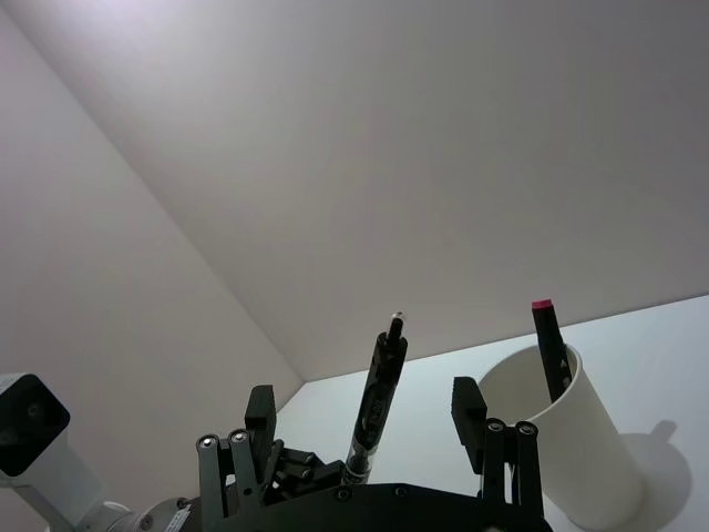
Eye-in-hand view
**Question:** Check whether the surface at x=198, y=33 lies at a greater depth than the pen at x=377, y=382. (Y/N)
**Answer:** Y

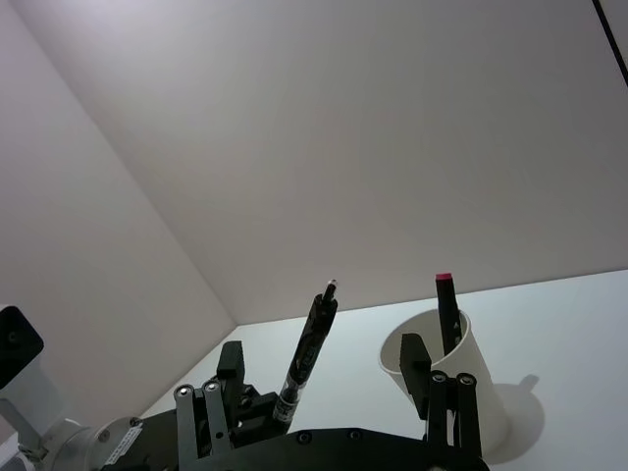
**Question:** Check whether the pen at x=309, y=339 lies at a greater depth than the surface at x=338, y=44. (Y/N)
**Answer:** N

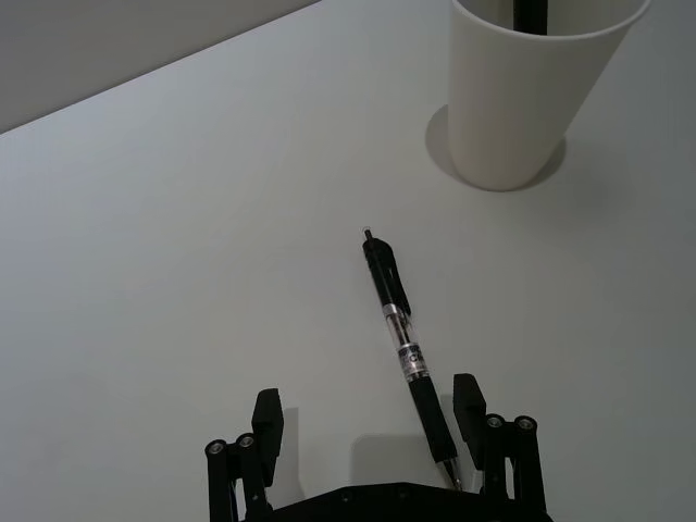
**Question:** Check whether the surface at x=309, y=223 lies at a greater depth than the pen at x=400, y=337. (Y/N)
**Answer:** Y

